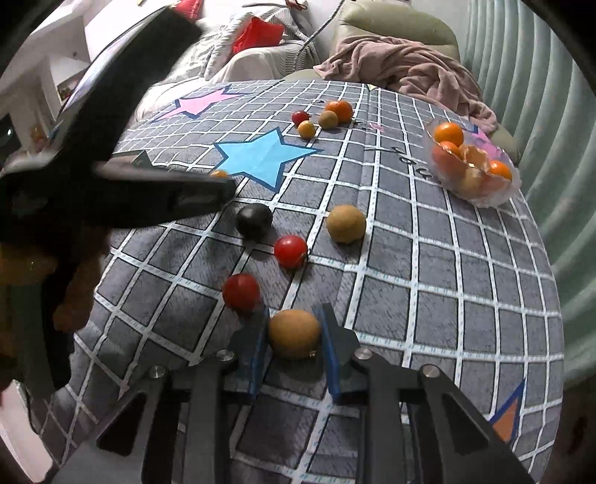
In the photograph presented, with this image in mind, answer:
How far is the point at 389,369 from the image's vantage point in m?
0.066

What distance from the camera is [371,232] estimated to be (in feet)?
0.532

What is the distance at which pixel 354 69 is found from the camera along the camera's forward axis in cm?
60.2

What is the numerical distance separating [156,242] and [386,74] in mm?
924

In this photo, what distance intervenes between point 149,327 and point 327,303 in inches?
4.56

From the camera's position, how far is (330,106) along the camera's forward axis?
0.854ft

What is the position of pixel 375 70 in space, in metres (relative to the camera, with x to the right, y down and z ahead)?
(0.305, -0.678, 0.600)

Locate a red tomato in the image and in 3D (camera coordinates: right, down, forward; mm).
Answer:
[241, 291], at (-28, 20, 123)

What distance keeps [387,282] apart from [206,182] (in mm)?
120

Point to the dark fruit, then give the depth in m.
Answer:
[253, 219], 0.150 m

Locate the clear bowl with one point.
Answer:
(484, 194)

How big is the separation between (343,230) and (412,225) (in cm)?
6.8

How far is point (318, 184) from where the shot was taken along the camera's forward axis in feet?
0.645

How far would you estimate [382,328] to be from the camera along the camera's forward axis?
0.400 ft

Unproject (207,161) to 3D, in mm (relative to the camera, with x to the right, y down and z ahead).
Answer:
(-96, -105, 232)

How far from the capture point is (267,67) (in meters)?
0.676

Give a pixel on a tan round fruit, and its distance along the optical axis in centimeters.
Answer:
[294, 333], 10.0 centimeters

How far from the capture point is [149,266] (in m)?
0.152

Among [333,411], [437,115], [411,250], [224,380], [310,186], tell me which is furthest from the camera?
[437,115]

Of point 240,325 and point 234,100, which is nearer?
point 240,325

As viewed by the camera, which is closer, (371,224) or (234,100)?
(371,224)
